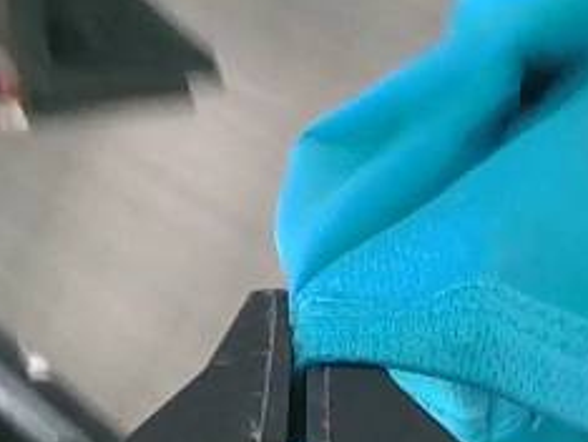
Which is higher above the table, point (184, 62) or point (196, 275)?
Point (184, 62)

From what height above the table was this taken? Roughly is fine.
Approximately 49 cm

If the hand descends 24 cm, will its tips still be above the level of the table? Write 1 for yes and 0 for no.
1

